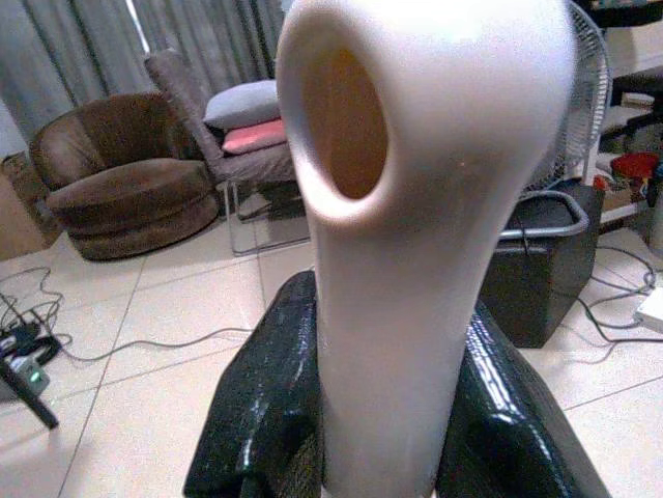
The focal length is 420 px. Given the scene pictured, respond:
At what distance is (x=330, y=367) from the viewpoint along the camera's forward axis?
0.06 meters

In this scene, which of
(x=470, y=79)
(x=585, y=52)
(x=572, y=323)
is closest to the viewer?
(x=470, y=79)

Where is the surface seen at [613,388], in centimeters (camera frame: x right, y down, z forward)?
(60.8, 30.6, 92.4)

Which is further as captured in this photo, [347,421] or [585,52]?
[585,52]

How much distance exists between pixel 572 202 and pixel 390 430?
1.11 meters

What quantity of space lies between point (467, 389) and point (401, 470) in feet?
0.06

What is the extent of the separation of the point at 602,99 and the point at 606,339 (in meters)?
0.57

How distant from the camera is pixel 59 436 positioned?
3.592ft

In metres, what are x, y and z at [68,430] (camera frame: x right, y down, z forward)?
(-0.703, 0.476, 1.108)

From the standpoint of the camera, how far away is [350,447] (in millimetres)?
65

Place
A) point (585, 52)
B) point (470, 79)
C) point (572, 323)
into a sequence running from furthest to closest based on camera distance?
point (572, 323) → point (585, 52) → point (470, 79)

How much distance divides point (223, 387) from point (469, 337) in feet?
0.13

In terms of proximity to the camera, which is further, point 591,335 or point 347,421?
point 591,335

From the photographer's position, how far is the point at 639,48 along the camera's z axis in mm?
1080

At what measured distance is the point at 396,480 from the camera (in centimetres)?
6.7

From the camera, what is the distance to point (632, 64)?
109.6cm

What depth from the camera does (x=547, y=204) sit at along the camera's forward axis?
1028 millimetres

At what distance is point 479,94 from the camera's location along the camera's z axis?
0.05 m

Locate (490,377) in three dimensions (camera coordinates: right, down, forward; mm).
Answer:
(23, 19, 63)

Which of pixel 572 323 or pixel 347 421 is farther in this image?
pixel 572 323

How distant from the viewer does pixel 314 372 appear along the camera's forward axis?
2.47 inches

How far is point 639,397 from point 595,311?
0.885ft
